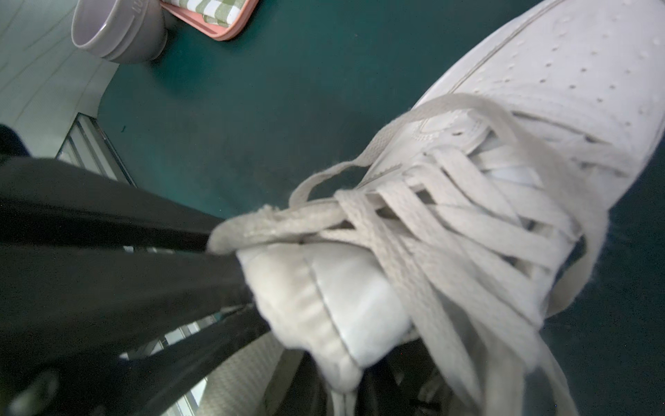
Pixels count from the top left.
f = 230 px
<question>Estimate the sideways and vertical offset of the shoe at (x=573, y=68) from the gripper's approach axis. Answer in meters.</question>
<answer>Right 0.092 meters, then up 0.092 meters</answer>
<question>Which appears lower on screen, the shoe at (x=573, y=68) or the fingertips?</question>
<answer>The fingertips</answer>
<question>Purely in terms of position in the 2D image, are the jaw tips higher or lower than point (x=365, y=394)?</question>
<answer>Higher</answer>
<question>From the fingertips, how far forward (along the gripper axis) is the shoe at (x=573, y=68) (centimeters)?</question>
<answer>4.1 centimeters</answer>
